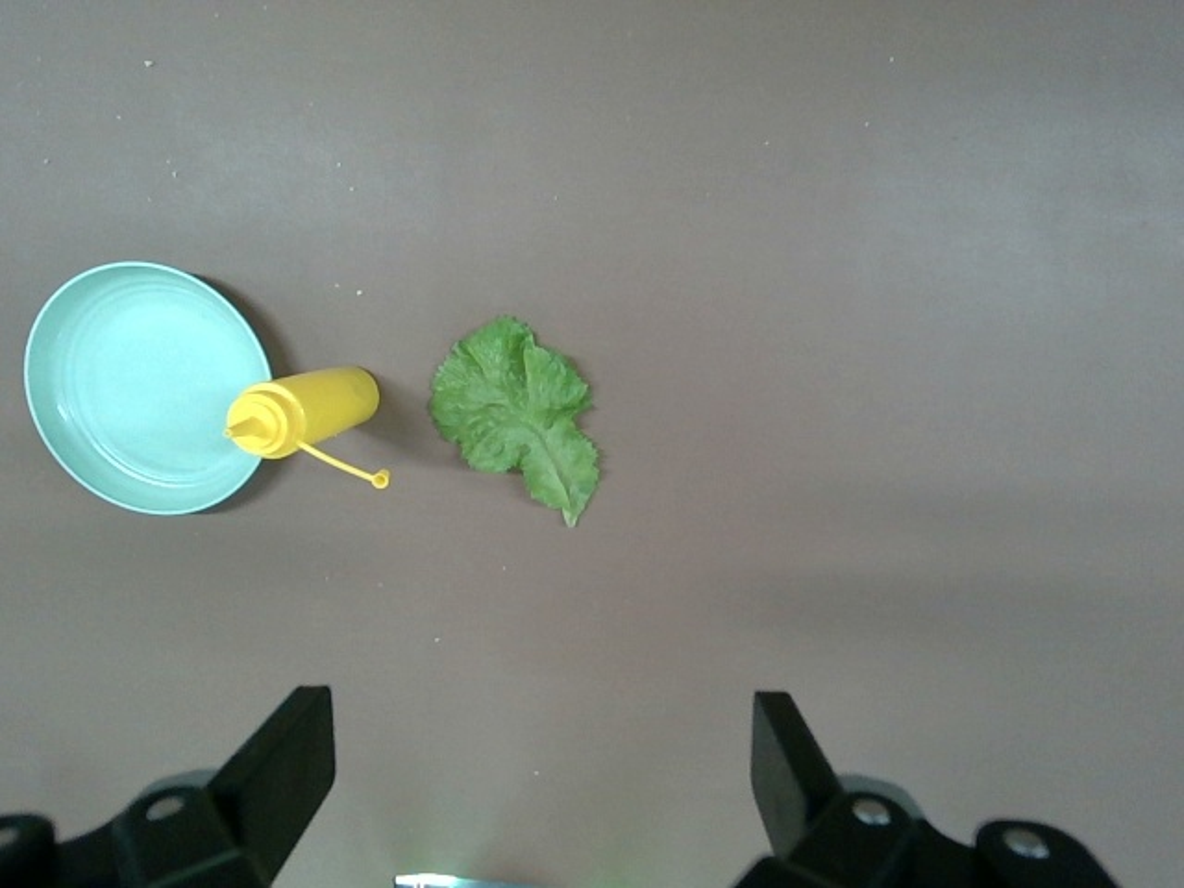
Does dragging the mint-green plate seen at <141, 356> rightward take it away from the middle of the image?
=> No.
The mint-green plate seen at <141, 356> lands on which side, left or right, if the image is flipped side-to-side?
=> Right.
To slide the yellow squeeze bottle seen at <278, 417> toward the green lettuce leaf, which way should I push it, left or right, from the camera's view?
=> Right.
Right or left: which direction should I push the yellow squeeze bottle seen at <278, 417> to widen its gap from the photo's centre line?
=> Left.
